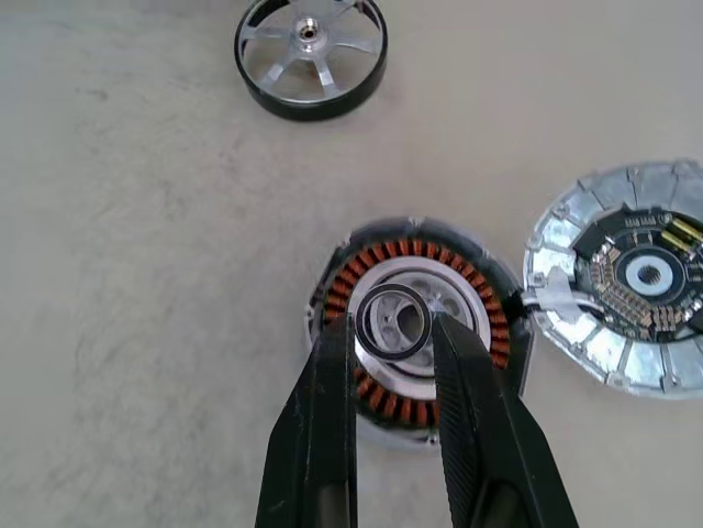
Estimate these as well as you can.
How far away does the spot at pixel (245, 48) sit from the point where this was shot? 24.6 centimetres
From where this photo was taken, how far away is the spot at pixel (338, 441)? 6.3 centimetres
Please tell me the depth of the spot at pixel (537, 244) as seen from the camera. 17.4 centimetres
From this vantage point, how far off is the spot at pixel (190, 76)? 24.1 centimetres
